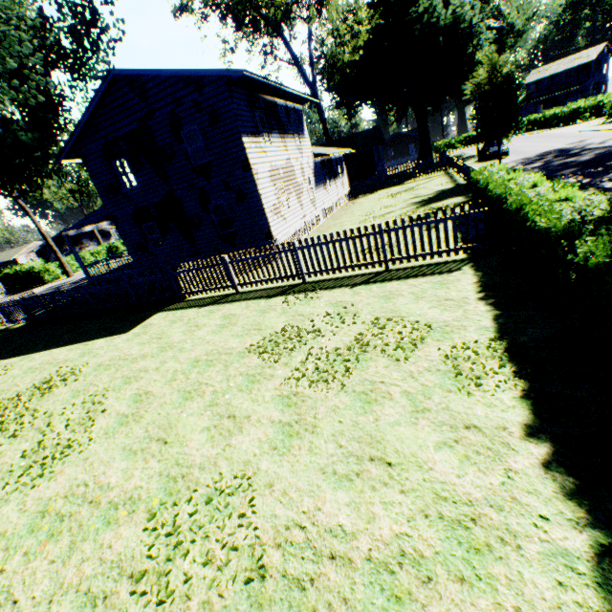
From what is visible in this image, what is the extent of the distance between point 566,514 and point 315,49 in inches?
1853

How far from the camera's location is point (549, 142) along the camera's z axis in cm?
3030

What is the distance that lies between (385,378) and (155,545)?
414 cm

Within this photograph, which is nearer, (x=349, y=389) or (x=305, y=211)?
(x=349, y=389)

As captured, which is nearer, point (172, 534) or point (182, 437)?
point (172, 534)

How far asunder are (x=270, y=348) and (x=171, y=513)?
407 centimetres

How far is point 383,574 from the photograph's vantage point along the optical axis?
9.81ft

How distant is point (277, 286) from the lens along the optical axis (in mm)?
12250

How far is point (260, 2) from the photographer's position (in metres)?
27.6

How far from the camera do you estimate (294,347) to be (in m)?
7.42

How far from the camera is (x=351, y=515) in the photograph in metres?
3.56

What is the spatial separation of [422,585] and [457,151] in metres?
66.5

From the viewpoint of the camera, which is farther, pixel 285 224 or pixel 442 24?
pixel 442 24

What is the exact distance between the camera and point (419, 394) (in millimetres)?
4980

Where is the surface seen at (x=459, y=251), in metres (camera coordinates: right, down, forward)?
(5.13, -1.81, 10.23)

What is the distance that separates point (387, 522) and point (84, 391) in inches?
339

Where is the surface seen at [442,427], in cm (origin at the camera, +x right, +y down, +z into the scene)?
(191, 171, 430)

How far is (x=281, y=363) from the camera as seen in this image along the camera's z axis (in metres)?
6.96

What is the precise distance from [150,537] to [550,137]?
4813cm

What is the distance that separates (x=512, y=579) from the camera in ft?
8.88

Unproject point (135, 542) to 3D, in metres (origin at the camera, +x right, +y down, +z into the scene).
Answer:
(-2.23, 3.09, 4.00)

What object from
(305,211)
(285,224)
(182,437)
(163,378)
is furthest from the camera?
(305,211)

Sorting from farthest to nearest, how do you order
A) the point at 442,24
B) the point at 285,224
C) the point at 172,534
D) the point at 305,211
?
the point at 442,24 → the point at 305,211 → the point at 285,224 → the point at 172,534
